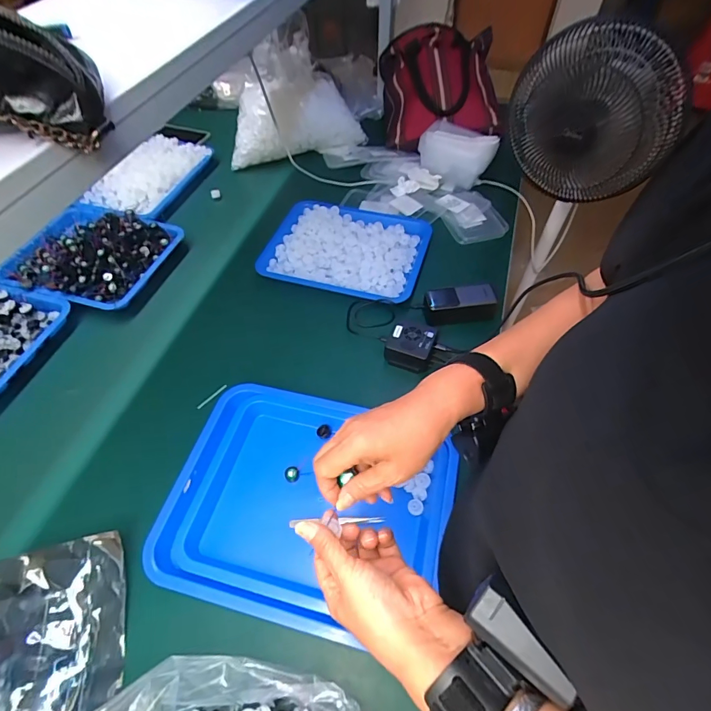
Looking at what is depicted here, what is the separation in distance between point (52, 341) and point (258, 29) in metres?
0.638

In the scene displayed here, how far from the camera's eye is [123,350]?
790 millimetres

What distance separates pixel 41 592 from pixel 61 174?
49.6 cm

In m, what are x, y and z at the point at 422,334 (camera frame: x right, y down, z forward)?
(0.118, -0.037, 0.715)

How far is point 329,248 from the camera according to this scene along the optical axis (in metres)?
0.867

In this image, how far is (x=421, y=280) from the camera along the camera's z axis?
0.828m

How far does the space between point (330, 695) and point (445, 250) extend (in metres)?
0.784

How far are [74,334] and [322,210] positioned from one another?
1.822 ft

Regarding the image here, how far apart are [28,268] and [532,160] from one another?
1.028m

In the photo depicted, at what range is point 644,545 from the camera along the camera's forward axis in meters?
0.180

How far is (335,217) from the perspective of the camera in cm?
91.7

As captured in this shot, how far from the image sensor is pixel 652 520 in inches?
7.13

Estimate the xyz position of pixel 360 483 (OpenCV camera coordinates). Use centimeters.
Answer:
(0.4, 11.1, 35.2)

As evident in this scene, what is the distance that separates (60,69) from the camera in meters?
0.319

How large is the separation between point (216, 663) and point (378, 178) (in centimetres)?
100.3

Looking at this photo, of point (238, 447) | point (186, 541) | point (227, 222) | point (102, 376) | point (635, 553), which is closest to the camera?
point (635, 553)

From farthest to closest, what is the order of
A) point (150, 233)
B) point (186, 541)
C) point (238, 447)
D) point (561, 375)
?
1. point (150, 233)
2. point (238, 447)
3. point (186, 541)
4. point (561, 375)

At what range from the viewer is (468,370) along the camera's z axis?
37.2cm

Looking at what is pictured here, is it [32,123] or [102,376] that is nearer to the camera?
[32,123]

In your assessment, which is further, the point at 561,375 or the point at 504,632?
the point at 561,375

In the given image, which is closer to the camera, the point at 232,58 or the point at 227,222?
the point at 232,58

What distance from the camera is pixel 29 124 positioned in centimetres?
32.7

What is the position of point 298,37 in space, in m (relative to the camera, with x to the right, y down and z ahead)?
(-0.140, -0.777, 0.991)
